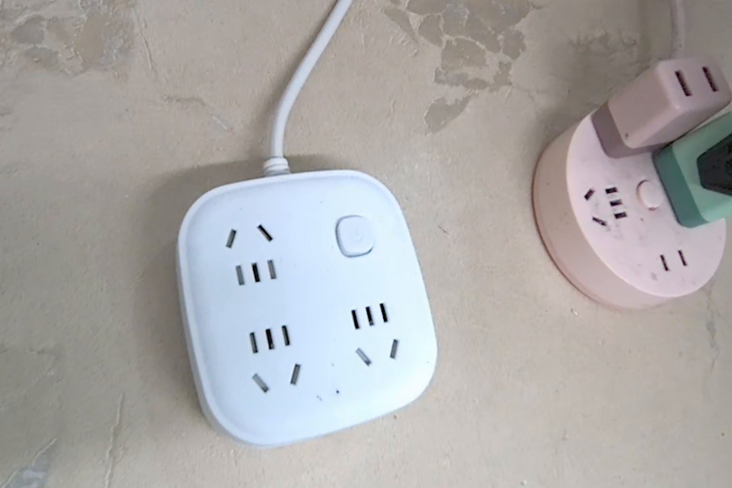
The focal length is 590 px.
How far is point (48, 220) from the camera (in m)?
0.242
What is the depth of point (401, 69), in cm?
31.6
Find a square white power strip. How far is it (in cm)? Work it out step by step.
Pixel: (308, 322)
Opposite edges: (277, 175), (330, 432)
Apparent size = √((330 − 277)² + (432 − 175)²) = 262 px
True size ≈ 9.8 cm
Depth = focal length × true size / apparent size = 590 × 9.8 / 262 = 22.1 cm
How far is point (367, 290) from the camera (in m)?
0.243
